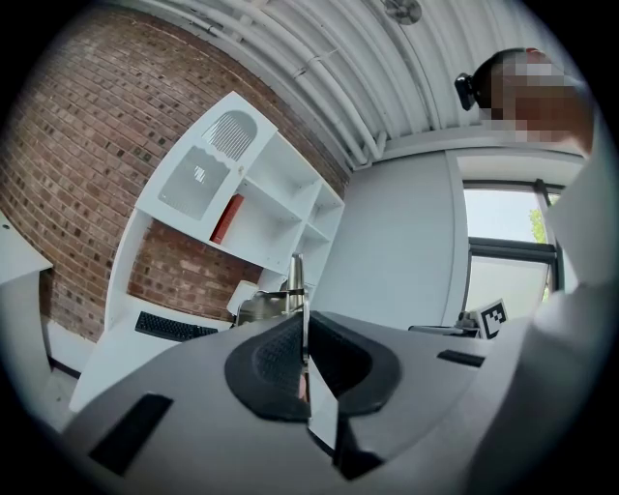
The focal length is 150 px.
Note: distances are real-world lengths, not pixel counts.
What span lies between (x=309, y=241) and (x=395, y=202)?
0.843 metres

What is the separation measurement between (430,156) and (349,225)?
1.115 metres

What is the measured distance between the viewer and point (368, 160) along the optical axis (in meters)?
1.323

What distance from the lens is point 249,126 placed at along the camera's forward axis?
52.7 cm

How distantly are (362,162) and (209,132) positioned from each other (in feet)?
4.438

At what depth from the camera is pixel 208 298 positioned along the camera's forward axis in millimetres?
760

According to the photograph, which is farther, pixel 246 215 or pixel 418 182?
pixel 418 182

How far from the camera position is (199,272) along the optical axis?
0.722 meters

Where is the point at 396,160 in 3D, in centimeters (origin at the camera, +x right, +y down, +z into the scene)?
(95.9, -93.2, 132.5)

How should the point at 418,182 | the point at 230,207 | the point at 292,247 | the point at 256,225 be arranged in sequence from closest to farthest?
the point at 230,207, the point at 292,247, the point at 256,225, the point at 418,182

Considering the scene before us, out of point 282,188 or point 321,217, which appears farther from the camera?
point 321,217

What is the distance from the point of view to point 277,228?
973mm

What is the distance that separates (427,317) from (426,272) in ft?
0.962

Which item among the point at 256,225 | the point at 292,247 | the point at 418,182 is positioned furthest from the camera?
the point at 418,182

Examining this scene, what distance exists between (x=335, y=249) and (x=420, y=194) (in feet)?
2.980

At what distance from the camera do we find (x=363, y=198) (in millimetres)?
1416

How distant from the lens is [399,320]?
790 mm

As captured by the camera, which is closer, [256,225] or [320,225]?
[256,225]

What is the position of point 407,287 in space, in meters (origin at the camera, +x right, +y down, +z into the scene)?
(0.664, 0.287, 0.847)

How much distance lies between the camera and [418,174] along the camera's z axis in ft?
3.598

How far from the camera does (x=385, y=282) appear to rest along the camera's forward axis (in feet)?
3.146

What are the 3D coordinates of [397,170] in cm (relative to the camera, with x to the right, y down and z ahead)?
(91.5, -76.1, 126.1)

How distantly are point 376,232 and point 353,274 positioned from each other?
0.405 m
